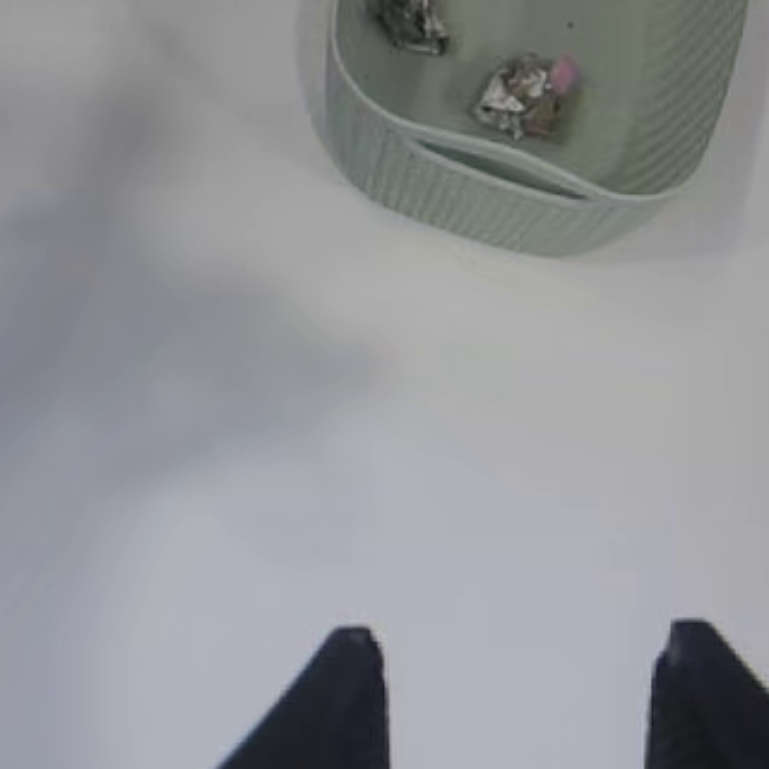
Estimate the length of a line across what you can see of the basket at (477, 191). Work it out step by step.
Physical span ≈ 18.4 cm
Edges: (303, 68), (734, 68)
Span in pixels = 734 - 303 = 431 px
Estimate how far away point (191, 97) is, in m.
0.493
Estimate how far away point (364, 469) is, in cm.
46.7
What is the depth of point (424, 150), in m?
0.425
